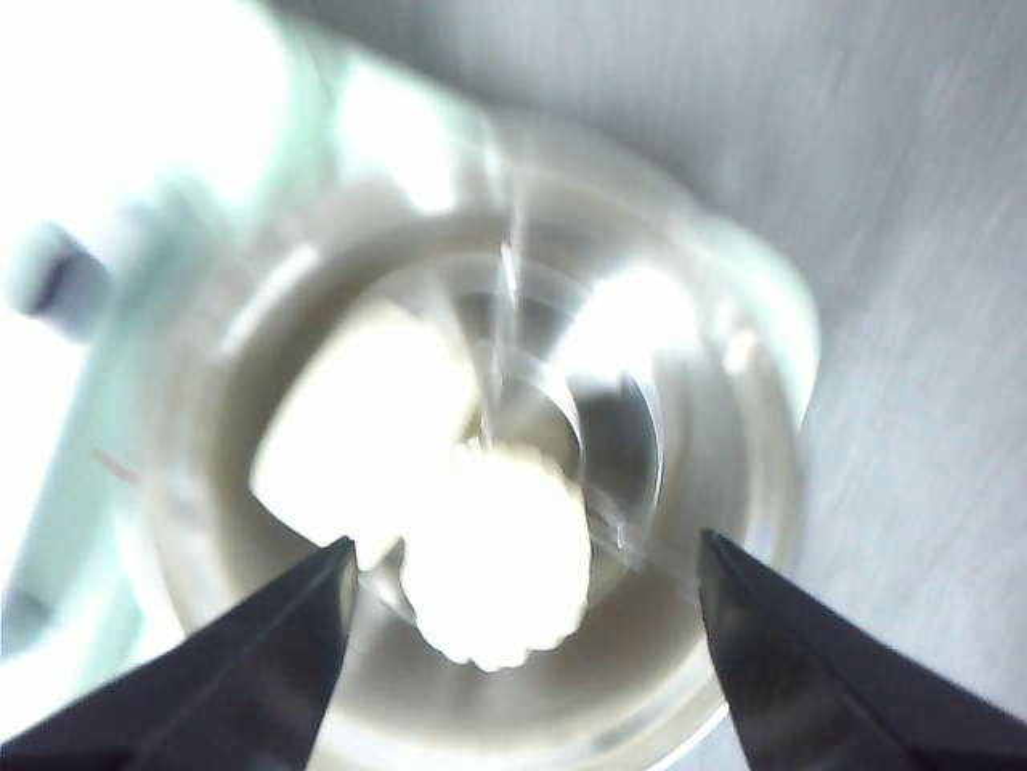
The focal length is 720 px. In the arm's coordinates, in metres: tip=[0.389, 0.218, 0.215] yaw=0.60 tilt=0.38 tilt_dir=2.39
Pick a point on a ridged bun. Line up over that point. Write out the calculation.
Ridged bun: at (493, 561)
Spot straight below the gripper: (550, 495)
Gap right in the image ≈ -0.015 m
Gap up in the image ≈ -0.018 m
Image right, in the arm's axes = (cos(yaw), sin(yaw)) = (cos(0.60), sin(0.60)) = (0.825, 0.565)
Image up, in the arm's axes = (-sin(yaw), cos(yaw)) = (-0.565, 0.825)
Move = gap right · image right + gap up · image up = -0.015 · (0.825, 0.565) + (-0.018) · (-0.565, 0.825) = (-0.002, -0.023) m
Target = tip + move = (0.389, 0.218) + (-0.002, -0.023) = (0.387, 0.195) m
Length of the move = √((-0.002)² + (-0.023)²) = 0.023 m
Lined up already (within 0.02 m)? 0.023 ≥ 0.02, so no
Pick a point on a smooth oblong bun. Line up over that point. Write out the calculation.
Smooth oblong bun: at (361, 426)
Spot straight below the gripper: (550, 495)
Gap right in the image ≈ -0.046 m
Gap up in the image ≈ 0.018 m
Image right, in the arm's axes = (cos(yaw), sin(yaw)) = (cos(0.60), sin(0.60)) = (0.825, 0.565)
Image up, in the arm's axes = (-sin(yaw), cos(yaw)) = (-0.565, 0.825)
Move = gap right · image right + gap up · image up = -0.046 · (0.825, 0.565) + 0.018 · (-0.565, 0.825) = (-0.048, -0.011) m
Target = tip + move = (0.389, 0.218) + (-0.048, -0.011) = (0.341, 0.207) m
Length of the move = √((-0.048)² + (-0.011)²) = 0.049 m
Lined up already (within 0.02 m)? 0.049 ≥ 0.02, so no
